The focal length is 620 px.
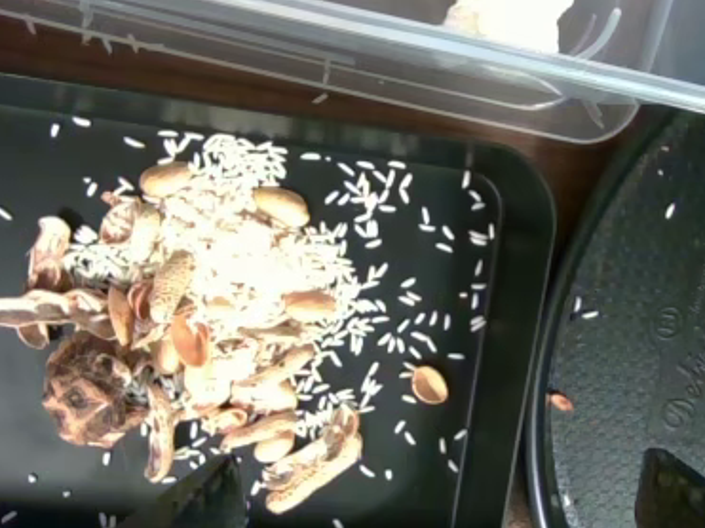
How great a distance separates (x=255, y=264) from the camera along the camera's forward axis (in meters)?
0.24

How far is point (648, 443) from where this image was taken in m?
0.25

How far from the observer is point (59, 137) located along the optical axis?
239mm

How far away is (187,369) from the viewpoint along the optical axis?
24.2 centimetres

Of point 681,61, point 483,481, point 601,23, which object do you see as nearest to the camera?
point 681,61

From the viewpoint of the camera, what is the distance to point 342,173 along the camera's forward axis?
0.24 metres

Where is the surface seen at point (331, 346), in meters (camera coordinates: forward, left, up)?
(0.247, 0.007, -0.033)

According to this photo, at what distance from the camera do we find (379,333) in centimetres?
24.6

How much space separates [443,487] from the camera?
25.7 cm

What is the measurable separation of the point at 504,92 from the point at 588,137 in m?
0.04

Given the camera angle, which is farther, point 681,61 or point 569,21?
point 569,21

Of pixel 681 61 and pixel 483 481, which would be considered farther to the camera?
pixel 483 481

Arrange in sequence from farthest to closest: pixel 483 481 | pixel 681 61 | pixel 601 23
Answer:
pixel 483 481 → pixel 601 23 → pixel 681 61

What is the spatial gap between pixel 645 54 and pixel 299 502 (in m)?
0.23

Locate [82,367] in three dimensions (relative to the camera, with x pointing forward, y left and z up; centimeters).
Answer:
(22.8, 9.2, -3.6)

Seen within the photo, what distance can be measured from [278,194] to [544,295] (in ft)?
0.34

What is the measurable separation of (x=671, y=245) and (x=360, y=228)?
4.98 inches

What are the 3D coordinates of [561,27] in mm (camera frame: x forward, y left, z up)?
(222, -78, 89)

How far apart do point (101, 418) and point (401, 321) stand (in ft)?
0.37

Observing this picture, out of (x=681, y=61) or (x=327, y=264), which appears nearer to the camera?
(x=681, y=61)

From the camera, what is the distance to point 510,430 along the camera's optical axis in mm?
232

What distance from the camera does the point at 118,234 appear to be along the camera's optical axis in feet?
0.79

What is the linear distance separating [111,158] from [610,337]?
8.06 inches
